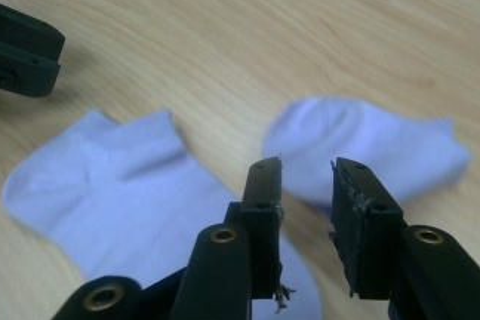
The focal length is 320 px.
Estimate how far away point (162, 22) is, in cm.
24.6
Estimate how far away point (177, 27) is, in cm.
24.4
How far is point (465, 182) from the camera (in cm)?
18.5
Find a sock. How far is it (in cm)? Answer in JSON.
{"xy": [329, 128], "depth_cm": 18.9}
